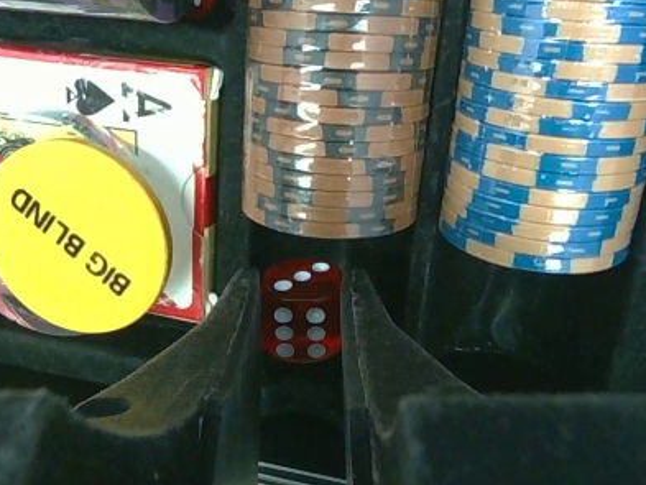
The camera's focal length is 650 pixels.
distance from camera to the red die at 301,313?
14.3 centimetres
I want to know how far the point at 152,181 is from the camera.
15.5 centimetres
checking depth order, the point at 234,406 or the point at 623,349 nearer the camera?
the point at 234,406
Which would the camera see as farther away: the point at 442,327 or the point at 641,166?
the point at 442,327
